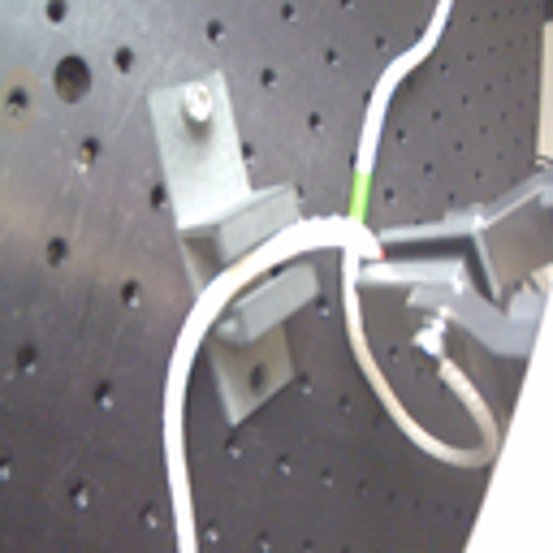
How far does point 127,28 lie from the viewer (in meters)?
0.128

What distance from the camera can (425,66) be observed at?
21.8 centimetres

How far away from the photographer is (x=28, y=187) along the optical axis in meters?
0.112

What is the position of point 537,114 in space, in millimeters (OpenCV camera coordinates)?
(209, -101, 321)

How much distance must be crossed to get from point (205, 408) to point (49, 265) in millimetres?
61

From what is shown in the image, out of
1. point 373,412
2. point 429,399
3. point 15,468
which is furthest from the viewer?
point 429,399

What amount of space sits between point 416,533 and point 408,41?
19.2 centimetres

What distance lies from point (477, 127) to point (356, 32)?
0.108 meters

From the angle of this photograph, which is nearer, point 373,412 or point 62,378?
point 62,378

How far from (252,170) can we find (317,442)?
8.4 cm

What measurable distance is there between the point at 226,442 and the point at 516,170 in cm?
24.8

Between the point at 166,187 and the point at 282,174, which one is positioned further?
the point at 282,174

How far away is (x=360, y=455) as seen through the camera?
7.58 inches

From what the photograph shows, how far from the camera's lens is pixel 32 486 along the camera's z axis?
0.112 meters

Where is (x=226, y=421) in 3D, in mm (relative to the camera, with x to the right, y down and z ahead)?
(-18, 36, 152)

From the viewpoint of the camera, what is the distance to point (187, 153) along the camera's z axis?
13.8 centimetres

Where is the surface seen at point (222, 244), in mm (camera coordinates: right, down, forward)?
(-15, -7, 119)

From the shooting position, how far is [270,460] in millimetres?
163

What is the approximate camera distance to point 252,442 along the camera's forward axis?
15.8 cm

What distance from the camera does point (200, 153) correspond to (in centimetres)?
14.1

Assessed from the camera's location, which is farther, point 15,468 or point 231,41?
point 231,41

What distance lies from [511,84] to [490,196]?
79mm

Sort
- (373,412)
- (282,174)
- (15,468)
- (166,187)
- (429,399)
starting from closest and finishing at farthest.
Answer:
(15,468)
(166,187)
(282,174)
(373,412)
(429,399)
